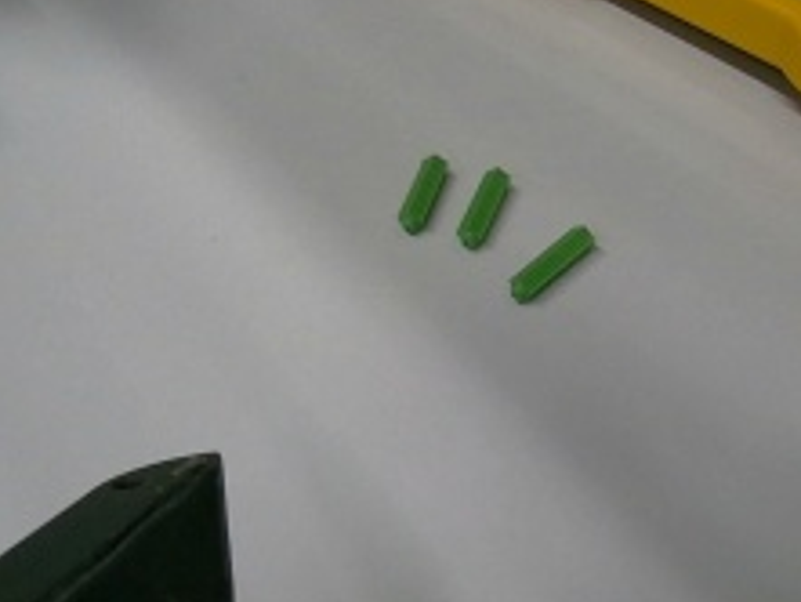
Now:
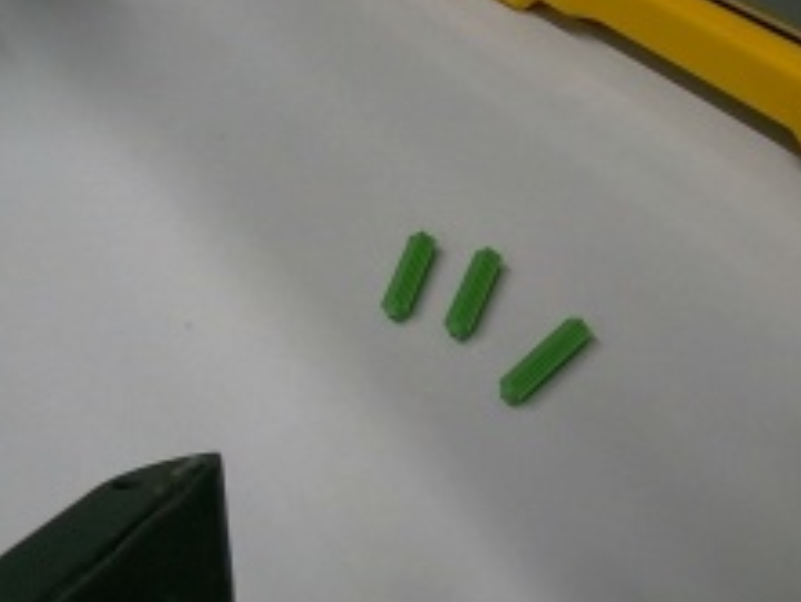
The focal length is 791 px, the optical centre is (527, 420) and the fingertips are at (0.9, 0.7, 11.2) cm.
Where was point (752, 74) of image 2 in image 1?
[742, 15]
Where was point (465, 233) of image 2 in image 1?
[475, 159]
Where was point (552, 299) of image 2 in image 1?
[558, 213]
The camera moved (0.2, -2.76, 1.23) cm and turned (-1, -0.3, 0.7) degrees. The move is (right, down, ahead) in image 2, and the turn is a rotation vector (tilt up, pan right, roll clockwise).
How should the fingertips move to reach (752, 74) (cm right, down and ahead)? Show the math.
Match in image 1: (742, 15)
Lens distortion: small
Corrected for the turn = (742, 15) rotated by (1, 0.3, -0.7) degrees = (743, -6)
Disparity in y = -6 - 74 = -80 px
Pixels from centre = -6 - 420 = -426 px
Depth = (focal length × move down - pixels from centre × move ahead) / disparity = (791 × (-2.76) - (-426) × 1.23) / (-80) = (-2183.16 - (-523.98)) / (-80) = -1659.18 / (-80) = 20.7 cm
Right of the camera = (x - centre x) × depth / focal length = (752 - 527) × 20.7 / 791 = 5.9 cm
Down from the camera = (y - centre y) × depth / focal length = (74 - 420) × 20.7 / 791 = -9.1 cm
Offset = (right, down, depth) - fingertips = (5.9, -9.1, 20.7) - (0.9, 0.7, 11.2) = (5.0, -9.8, 9.5) cm
If I closed now, would that point be between the fingertips? no
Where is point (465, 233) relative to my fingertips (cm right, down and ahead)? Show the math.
Match in image 1: (475, 159)
Lens distortion: small
Corrected for the turn = (475, 159) rotated by (1, 0.3, -0.7) degrees = (476, 144)
Disparity in y = 144 - 233 = -89 px
Pixels from centre = 144 - 420 = -276 px
Depth = (focal length × move down - pixels from centre × move ahead) / disparity = (791 × (-2.76) - (-276) × 1.23) / (-89) = (-2183.16 - (-339.48)) / (-89) = -1843.68 / (-89) = 20.7 cm
Right of the camera = (x - centre x) × depth / focal length = (465 - 527) × 20.7 / 791 = -1.6 cm
Down from the camera = (y - centre y) × depth / focal length = (233 - 420) × 20.7 / 791 = -4.9 cm
Offset = (right, down, depth) - fingertips = (-1.6, -4.9, 20.7) - (0.9, 0.7, 11.2) = (-2.5, -5.6, 9.5) cm
If I closed now, would that point be between the fingertips? no
